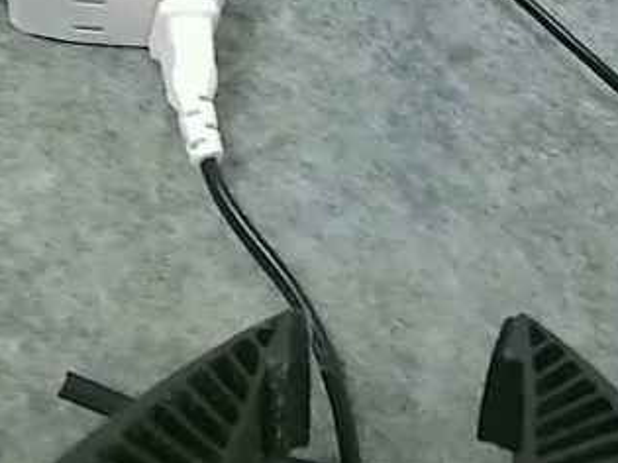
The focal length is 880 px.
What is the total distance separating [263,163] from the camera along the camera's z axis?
22.4 centimetres

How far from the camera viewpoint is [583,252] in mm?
241

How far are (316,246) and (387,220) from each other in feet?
0.072

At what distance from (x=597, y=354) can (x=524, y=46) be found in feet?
0.343

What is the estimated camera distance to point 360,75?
249 millimetres

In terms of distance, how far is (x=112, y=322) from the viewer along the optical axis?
0.192 metres

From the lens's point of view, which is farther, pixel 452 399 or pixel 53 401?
pixel 452 399

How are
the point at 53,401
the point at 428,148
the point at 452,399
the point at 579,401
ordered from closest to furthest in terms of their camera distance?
the point at 579,401, the point at 53,401, the point at 452,399, the point at 428,148

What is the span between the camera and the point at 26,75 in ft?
0.704

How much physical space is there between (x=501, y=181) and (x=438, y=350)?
0.192ft

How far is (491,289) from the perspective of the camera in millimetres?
226

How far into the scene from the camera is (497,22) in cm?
27.8

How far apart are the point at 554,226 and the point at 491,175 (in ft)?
0.074

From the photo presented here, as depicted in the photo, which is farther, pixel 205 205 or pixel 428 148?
pixel 428 148

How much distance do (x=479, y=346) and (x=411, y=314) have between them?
19 mm

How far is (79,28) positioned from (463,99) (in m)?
0.109

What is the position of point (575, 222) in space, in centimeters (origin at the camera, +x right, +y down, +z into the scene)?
(7.5, -0.2, 24.6)

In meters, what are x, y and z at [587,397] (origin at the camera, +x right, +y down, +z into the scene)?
(0.035, 0.021, 0.111)

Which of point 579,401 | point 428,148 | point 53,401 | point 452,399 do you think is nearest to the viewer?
point 579,401

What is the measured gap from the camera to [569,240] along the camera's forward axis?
24.1cm

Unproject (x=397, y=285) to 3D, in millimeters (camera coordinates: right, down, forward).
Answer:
(22, 13, 217)

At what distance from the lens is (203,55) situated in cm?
20.9

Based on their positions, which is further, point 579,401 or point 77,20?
point 77,20
